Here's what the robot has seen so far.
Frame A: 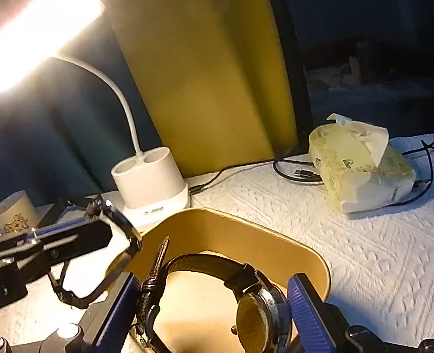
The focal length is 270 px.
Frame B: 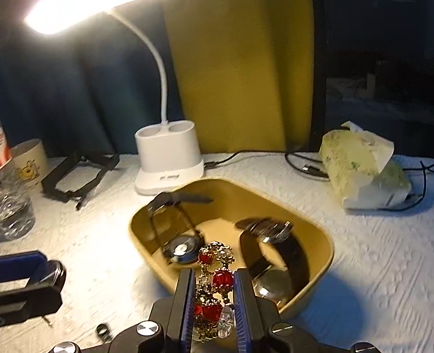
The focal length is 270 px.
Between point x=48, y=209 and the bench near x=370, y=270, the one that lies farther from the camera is point x=48, y=209.
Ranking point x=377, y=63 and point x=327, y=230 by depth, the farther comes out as point x=377, y=63.
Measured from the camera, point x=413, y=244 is 228 millimetres away.
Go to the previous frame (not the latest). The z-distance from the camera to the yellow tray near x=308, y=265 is 164 millimetres.
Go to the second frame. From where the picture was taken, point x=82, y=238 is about 303 millimetres away.
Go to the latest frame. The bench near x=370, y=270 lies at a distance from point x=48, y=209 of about 442 millimetres.
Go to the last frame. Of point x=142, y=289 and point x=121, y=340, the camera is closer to point x=121, y=340.
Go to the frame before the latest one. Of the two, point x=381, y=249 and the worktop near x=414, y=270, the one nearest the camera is the worktop near x=414, y=270.
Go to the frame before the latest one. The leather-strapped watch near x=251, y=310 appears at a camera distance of 117 millimetres.
